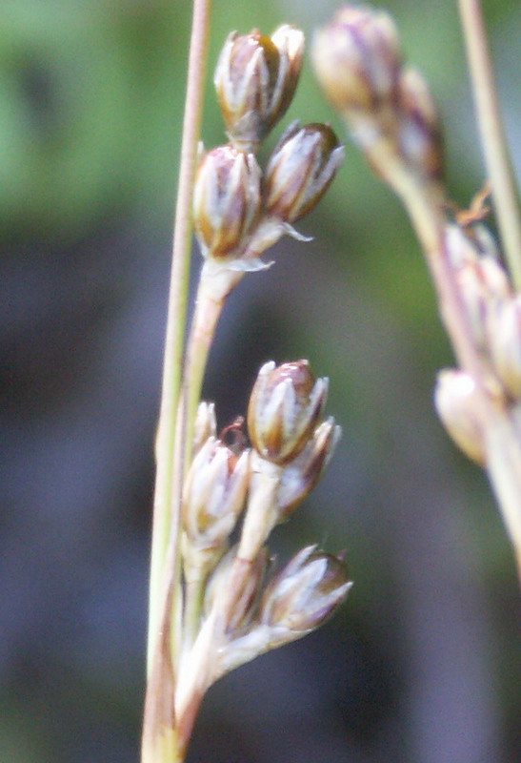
Taking its longest dimension, the rush flower cluster located at [256, 506] measures about 1.3cm.
To grasp the rush flower cluster located at [256, 506], the gripper must open about 0.6cm.
The range from the camera to the seed capsule located at [257, 81] is 4.8cm.
